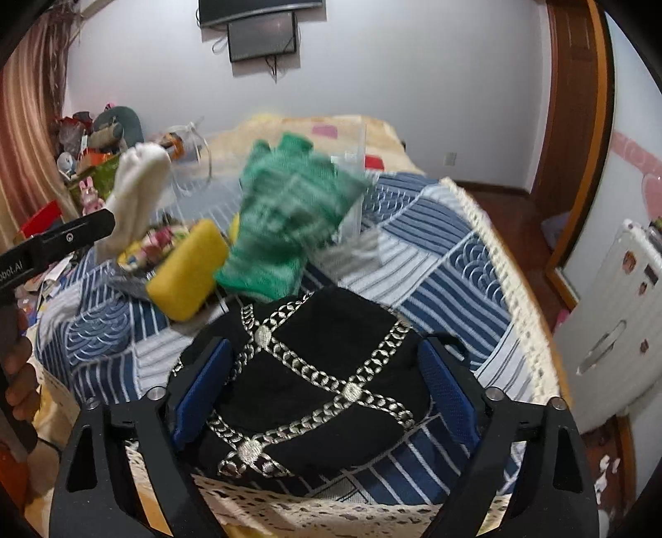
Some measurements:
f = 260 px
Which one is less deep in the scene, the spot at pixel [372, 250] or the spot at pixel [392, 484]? The spot at pixel [392, 484]
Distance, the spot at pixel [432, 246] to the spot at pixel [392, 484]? Roughly 17.4 centimetres
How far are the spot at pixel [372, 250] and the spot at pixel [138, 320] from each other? Roughly 19.5 centimetres
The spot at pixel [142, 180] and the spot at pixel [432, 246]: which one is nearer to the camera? The spot at pixel [142, 180]
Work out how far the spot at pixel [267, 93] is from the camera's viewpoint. Roughly 124.3 centimetres
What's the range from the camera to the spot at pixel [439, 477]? Roughly 7.9 centimetres
